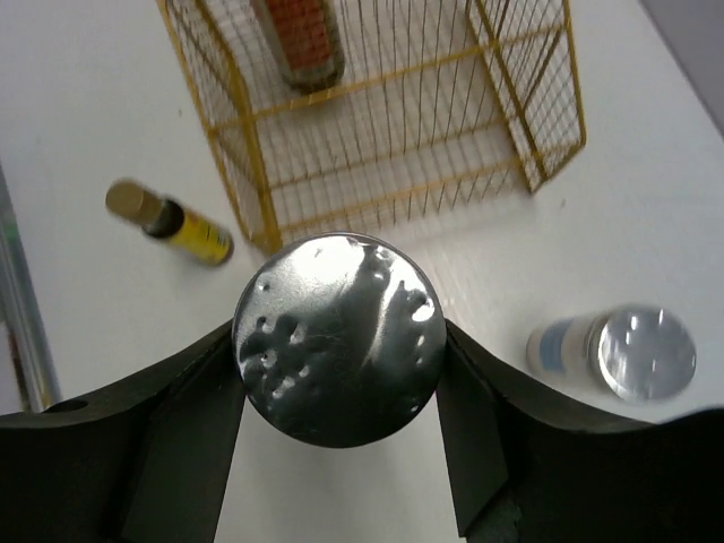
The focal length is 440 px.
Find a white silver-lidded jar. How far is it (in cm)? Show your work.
Pixel: (637, 350)
Edges: (611, 310), (611, 390)
Apparent span = 390 − 310 = 80 px
True span ≈ 4.8 cm
Depth = focal length × true span ÷ apparent span = 440 × 4.8 ÷ 80 = 26.4 cm
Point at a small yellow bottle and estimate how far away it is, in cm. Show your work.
Pixel: (162, 217)
Edges: (161, 240), (179, 204)
Apparent span = √((179 − 161)² + (240 − 204)²) = 40 px
True span ≈ 3.2 cm
Depth = focal length × true span ÷ apparent span = 440 × 3.2 ÷ 40 = 35.2 cm
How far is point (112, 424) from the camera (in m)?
0.065
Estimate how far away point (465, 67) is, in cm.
45.5
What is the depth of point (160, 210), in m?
0.320
